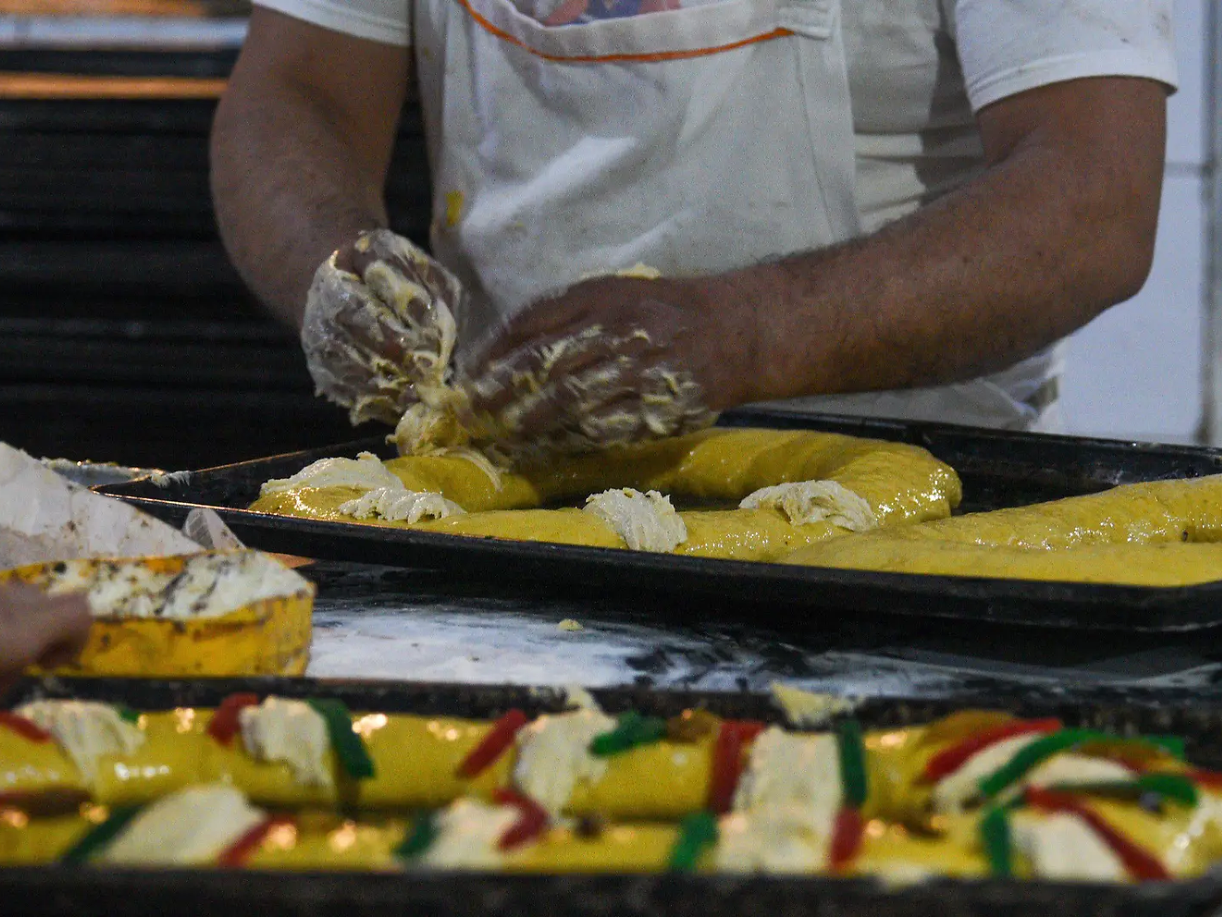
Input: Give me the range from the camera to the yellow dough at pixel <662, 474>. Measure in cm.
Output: 137.3 cm
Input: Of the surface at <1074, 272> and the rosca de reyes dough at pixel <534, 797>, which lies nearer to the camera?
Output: the rosca de reyes dough at pixel <534, 797>
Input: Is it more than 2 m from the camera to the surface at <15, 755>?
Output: no
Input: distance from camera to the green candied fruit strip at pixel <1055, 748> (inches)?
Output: 34.5 in
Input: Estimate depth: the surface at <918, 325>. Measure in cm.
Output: 135.9 cm
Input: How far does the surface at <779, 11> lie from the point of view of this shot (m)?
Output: 1.446 m
